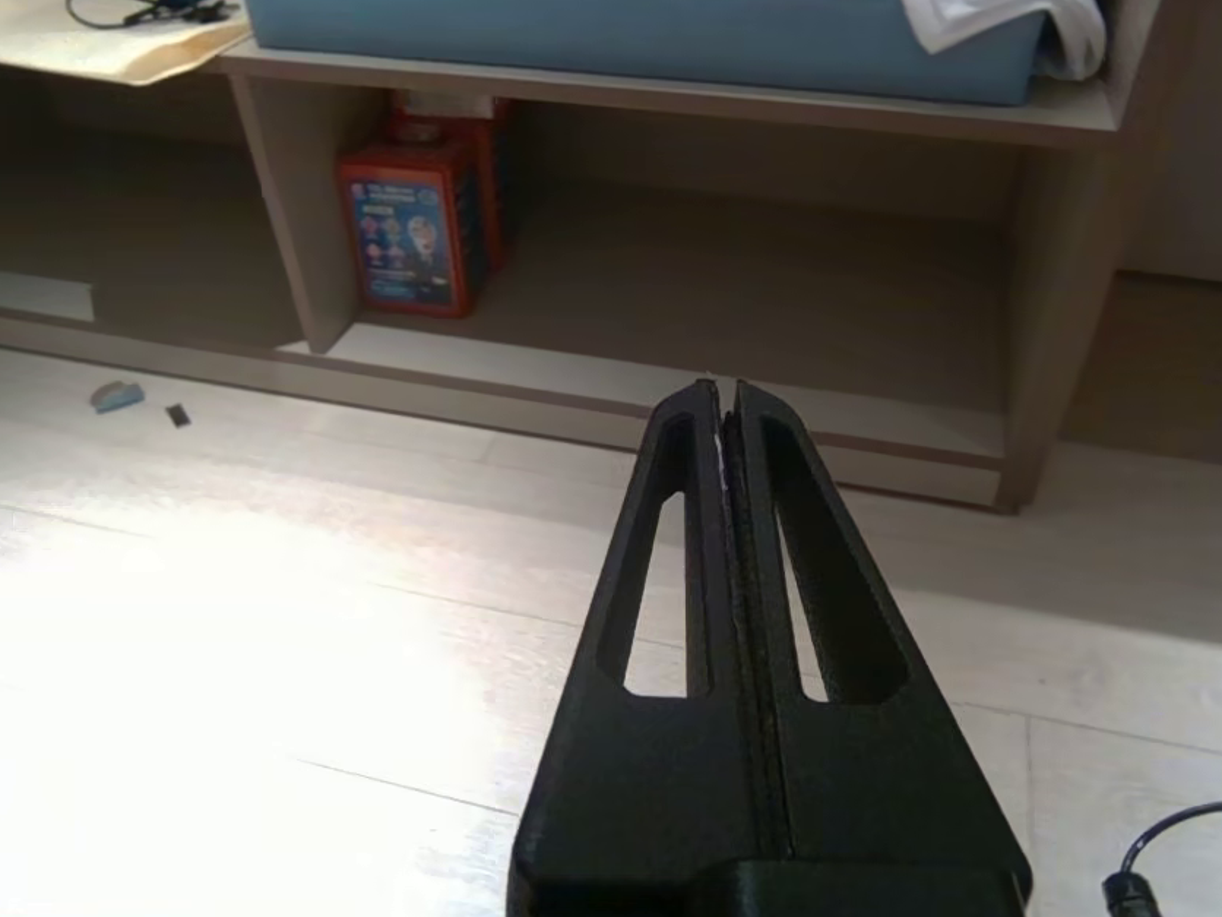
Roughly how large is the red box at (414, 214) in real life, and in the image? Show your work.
Actual span ≈ 20.1 cm
Opposite edges: (402, 145), (433, 315)
Span in the image = √((433 − 402)² + (315 − 145)²) = 173 px
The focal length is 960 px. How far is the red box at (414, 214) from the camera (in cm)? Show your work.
Distance = focal length × actual span / span in the image = 960 × 20.1 / 173 = 111.5 cm
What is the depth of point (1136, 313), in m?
1.283
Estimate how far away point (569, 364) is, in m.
1.114
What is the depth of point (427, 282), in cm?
115.2
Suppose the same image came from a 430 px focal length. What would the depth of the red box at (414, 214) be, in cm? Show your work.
Distance = focal length × actual span / span in the image = 430 × 20.1 / 173 = 50.0 cm
